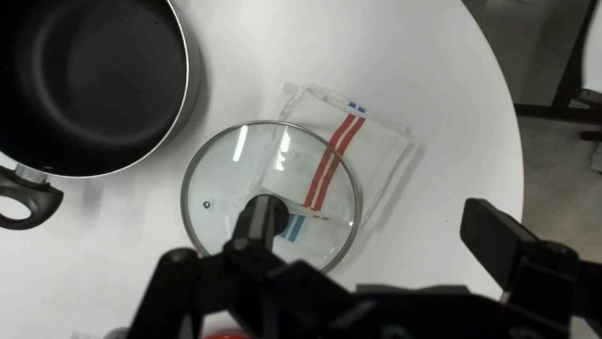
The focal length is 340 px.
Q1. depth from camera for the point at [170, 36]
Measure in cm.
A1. 45.7

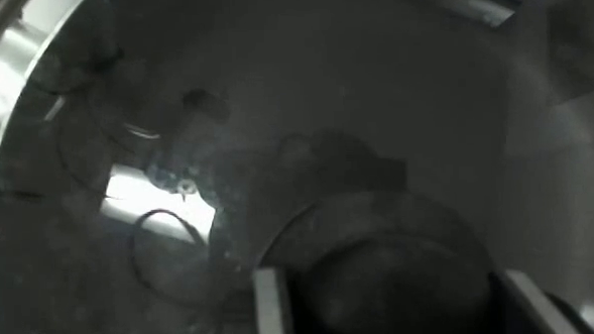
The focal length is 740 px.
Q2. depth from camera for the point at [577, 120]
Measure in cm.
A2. 22.5

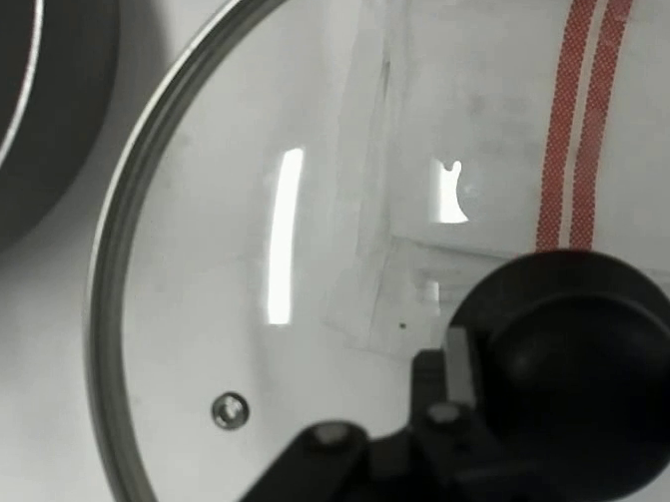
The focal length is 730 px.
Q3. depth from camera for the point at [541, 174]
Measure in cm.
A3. 30.8

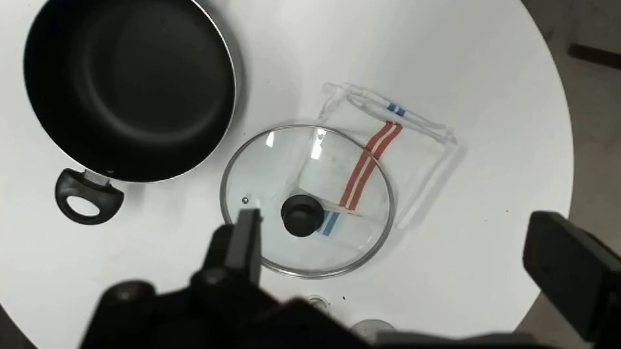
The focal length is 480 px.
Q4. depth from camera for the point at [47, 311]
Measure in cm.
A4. 80.4

